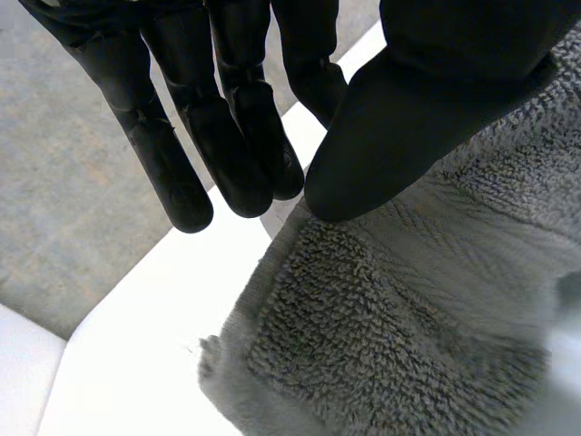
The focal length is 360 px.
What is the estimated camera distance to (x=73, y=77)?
0.55 meters

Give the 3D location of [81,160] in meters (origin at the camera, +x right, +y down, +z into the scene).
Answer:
(-0.343, -0.099, 0.578)

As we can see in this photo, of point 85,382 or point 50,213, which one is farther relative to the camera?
point 50,213

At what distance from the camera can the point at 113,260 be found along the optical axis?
0.63 metres

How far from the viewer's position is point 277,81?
0.68 m

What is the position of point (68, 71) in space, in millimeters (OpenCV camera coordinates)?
(-344, -231, 545)

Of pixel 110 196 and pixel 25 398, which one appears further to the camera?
pixel 110 196

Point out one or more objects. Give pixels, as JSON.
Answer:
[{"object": "towel", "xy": [381, 337]}]

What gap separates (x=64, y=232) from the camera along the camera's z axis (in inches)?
23.30

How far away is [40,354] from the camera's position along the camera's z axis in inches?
21.42

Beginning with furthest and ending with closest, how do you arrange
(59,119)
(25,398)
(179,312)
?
(59,119), (25,398), (179,312)

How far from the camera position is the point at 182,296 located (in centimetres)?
39.3

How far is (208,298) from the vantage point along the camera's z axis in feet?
1.14

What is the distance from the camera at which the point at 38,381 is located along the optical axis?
0.50m

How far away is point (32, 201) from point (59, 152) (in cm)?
9.0

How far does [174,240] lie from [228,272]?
0.26 meters

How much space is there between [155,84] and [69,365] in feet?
1.50

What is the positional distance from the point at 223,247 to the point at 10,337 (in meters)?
0.40
